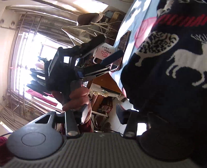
From the viewpoint of this photo, the spot at (92, 3) is 0.57 metres away.
In the depth comparison of the spot at (44, 105) and the spot at (27, 52), the closer one is the spot at (27, 52).
In this image, the depth of the spot at (74, 132) is roughly 0.06 metres.
The camera is separated from the spot at (42, 46) by 2.25 metres.
From the lens, the spot at (142, 13) is about 0.19 metres away.
